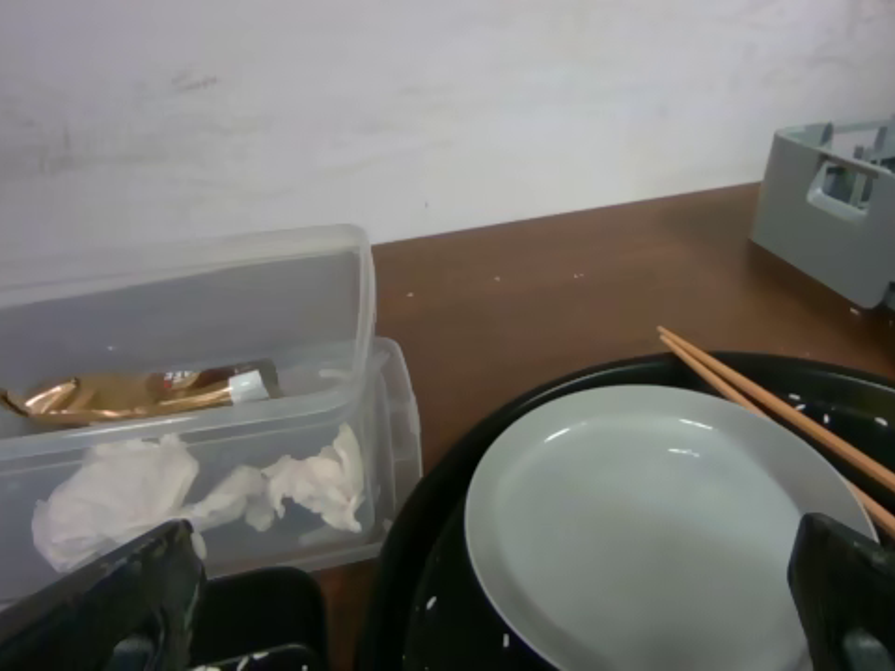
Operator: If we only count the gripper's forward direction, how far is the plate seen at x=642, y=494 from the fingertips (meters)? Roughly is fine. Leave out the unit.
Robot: 0.18
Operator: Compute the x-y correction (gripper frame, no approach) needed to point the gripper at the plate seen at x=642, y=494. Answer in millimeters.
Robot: 76 right; 144 down
